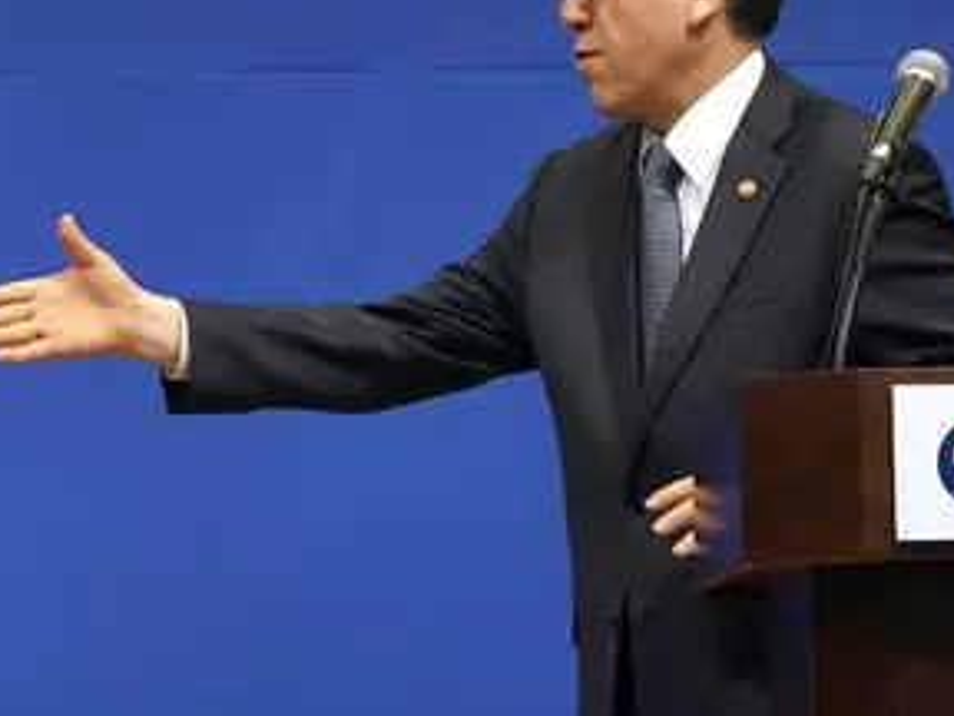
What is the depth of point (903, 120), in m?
6.125
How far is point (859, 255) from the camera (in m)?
5.971
